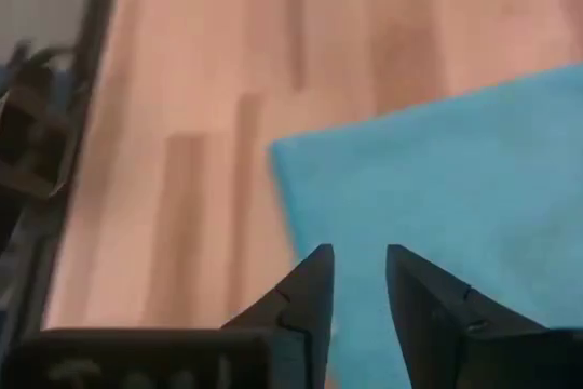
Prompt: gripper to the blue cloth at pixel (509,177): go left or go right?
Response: right

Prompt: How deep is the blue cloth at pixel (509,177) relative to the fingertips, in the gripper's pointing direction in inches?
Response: 3.6

